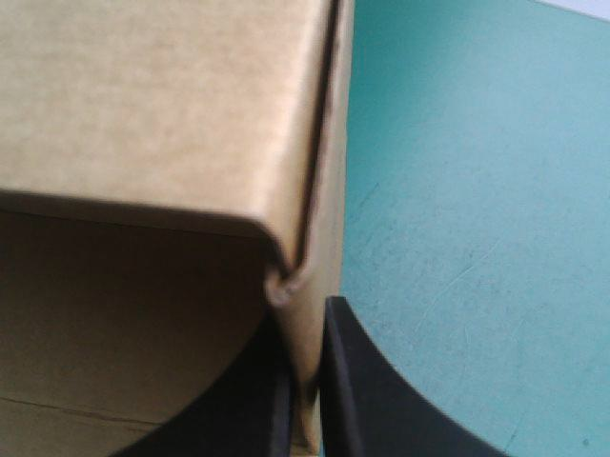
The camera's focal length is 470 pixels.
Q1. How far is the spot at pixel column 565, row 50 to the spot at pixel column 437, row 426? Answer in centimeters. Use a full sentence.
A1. Going straight from the spot at pixel column 565, row 50 to the spot at pixel column 437, row 426 covers 45.5 centimeters.

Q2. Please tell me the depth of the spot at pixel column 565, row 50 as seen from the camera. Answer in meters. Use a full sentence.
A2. The estimated depth of the spot at pixel column 565, row 50 from the camera is 0.428 meters.

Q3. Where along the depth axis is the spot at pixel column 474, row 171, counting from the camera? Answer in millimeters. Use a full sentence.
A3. The spot at pixel column 474, row 171 has a depth from the camera of 351 millimeters.

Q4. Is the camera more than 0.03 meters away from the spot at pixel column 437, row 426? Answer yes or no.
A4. yes

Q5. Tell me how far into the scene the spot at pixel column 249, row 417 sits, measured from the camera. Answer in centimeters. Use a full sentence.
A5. The spot at pixel column 249, row 417 lies at roughly 6.8 centimeters from the camera.

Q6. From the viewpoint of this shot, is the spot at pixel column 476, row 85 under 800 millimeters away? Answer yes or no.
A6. yes

